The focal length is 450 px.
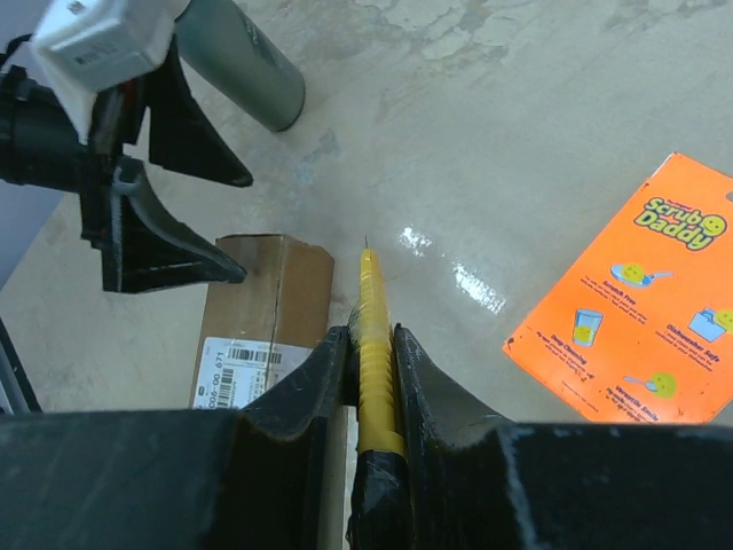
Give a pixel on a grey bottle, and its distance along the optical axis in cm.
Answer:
[242, 69], 39.1 cm

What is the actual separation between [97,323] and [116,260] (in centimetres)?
33.6

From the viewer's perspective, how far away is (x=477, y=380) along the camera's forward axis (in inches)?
12.70

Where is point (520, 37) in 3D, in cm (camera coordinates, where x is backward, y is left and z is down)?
(-36.7, -11.9, -20.1)

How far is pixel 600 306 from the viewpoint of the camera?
258 millimetres

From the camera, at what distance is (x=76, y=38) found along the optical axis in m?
0.19

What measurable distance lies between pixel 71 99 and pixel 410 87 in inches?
10.93

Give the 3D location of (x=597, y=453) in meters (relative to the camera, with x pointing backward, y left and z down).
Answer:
(-0.032, -0.016, 0.012)

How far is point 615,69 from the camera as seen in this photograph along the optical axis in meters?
0.33

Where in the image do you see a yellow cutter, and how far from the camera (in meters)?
(369, 311), 0.142 meters

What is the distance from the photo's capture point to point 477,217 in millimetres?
349

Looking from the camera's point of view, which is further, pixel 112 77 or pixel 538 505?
pixel 112 77

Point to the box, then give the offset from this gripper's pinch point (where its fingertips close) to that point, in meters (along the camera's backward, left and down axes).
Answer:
(258, 311), offset (-0.184, 0.085, 0.004)

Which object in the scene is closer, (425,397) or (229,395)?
(425,397)

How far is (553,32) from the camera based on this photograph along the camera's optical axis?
0.35 m

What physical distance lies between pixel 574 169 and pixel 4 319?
0.74 m

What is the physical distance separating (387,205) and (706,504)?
367 millimetres

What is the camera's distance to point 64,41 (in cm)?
18.6

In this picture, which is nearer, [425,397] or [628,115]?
[425,397]

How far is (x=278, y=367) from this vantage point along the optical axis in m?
0.33
